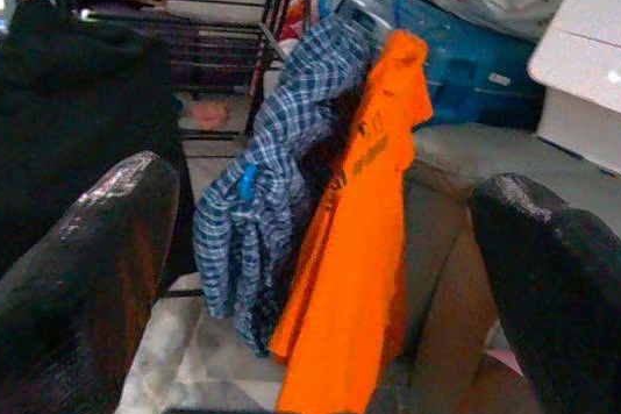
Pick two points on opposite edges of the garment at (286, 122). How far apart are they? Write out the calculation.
Real size ≈ 31.1 cm
Endpoints: (218, 316), (324, 18)
Apparent size = √((324 - 218)² + (316 - 18)²) = 316 px
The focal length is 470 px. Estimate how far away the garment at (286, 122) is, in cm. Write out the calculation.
Distance from the camera = focal length · real size / apparent size = 470 · 31.1 / 316 = 46.3 cm
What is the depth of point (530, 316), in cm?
8.1
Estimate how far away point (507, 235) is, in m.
0.087
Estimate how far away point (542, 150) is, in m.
0.743
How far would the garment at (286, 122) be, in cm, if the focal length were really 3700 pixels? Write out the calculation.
Distance from the camera = focal length · real size / apparent size = 3700 · 31.1 / 316 = 364.1 cm
